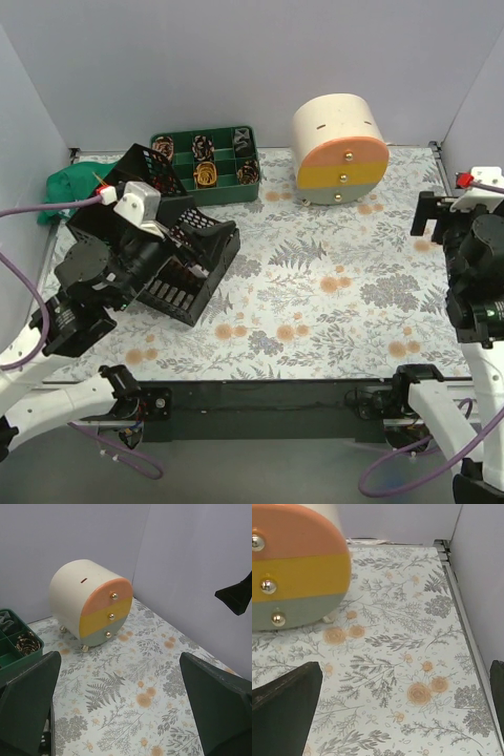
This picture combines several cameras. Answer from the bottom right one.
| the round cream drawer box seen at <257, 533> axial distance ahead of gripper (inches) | 8.9 |
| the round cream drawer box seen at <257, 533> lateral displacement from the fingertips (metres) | left 0.173 |
